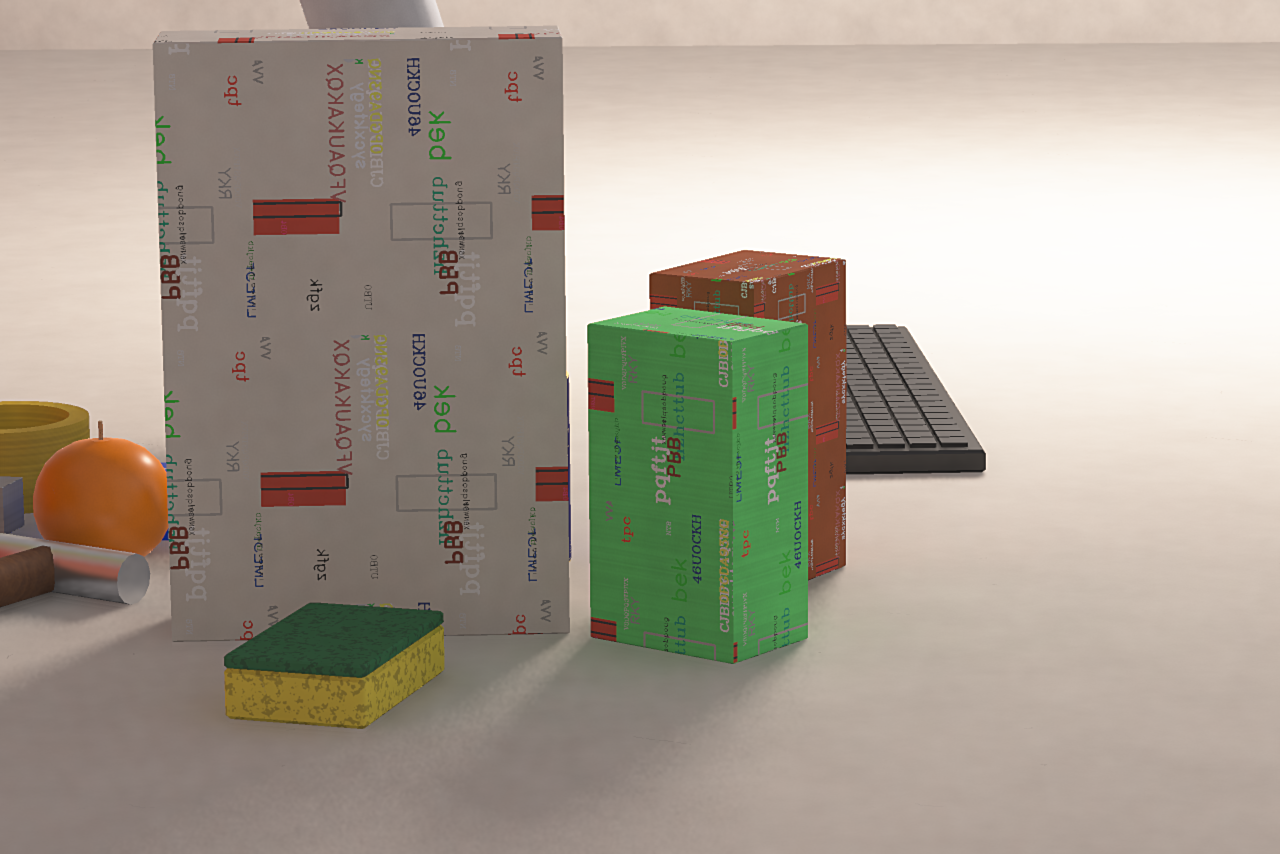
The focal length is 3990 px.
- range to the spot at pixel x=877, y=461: 2.39 m.
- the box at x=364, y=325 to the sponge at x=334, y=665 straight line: 0.21 m.
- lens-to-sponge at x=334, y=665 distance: 1.84 m.
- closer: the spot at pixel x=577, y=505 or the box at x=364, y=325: The box at x=364, y=325.
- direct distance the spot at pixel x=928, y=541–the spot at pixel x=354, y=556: 0.37 m.
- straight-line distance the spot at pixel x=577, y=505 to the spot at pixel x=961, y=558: 0.25 m.
